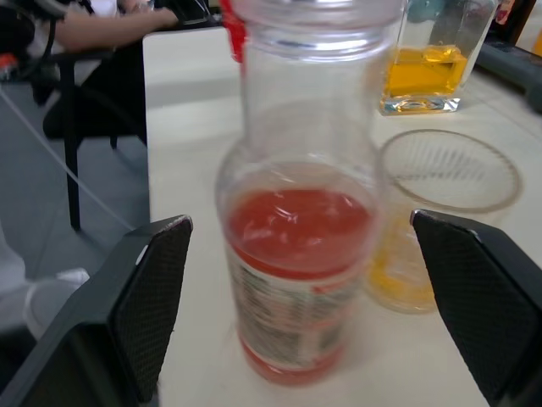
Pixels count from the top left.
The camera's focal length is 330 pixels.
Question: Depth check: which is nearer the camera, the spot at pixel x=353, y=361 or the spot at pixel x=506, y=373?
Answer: the spot at pixel x=506, y=373

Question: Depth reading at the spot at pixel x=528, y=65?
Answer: 38.8 centimeters

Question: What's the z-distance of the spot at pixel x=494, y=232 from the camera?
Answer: 7.4 centimeters

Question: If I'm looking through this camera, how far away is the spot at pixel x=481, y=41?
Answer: 33.4 centimeters

